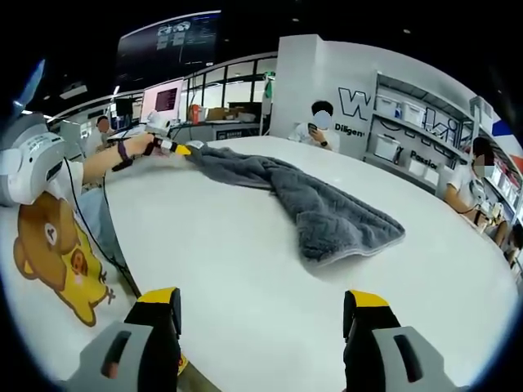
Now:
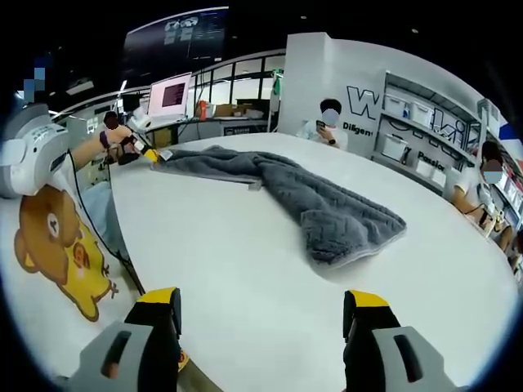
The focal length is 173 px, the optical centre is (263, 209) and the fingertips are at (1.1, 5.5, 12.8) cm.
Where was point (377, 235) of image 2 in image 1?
[371, 239]
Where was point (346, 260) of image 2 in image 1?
[334, 258]
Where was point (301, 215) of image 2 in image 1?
[296, 216]
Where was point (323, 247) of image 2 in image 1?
[312, 245]
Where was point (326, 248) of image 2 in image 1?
[316, 246]
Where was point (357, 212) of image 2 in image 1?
[355, 216]
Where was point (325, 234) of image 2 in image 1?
[316, 233]
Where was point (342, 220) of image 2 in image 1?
[333, 220]
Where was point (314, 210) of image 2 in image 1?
[308, 211]
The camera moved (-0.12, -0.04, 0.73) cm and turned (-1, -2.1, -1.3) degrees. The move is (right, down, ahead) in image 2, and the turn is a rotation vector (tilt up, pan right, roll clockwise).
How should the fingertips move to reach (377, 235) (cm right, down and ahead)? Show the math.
In image 1: (371, 239)
Lens distortion: too large to triangulate
Estimated depth ≈ 26.6 cm
Right of the camera ≈ 21.0 cm
Down from the camera ≈ 4.8 cm
From the fingertips = (right, down, depth) - fingertips = (21.0, 4.8, 26.6) - (1.1, 5.5, 12.8) = (19.9, -0.7, 13.8) cm
Would closing now pinch that exact spot? no
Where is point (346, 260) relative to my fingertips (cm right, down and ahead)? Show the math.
In image 1: (334, 258)
Lens distortion: too large to triangulate
Estimated depth ≈ 19.0 cm
Right of the camera ≈ 10.4 cm
Down from the camera ≈ 6.4 cm
From the fingertips = (right, down, depth) - fingertips = (10.4, 6.4, 19.0) - (1.1, 5.5, 12.8) = (9.3, 0.9, 6.2) cm
Would closing now pinch that exact spot? no
